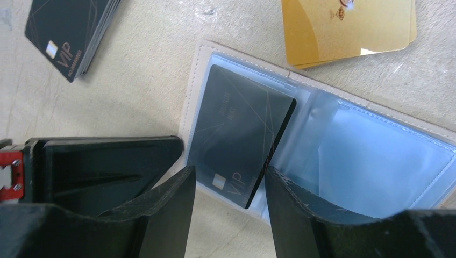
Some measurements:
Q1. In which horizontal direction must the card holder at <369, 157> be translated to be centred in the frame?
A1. left

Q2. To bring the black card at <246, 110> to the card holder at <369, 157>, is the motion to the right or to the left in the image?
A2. right

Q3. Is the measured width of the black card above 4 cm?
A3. yep

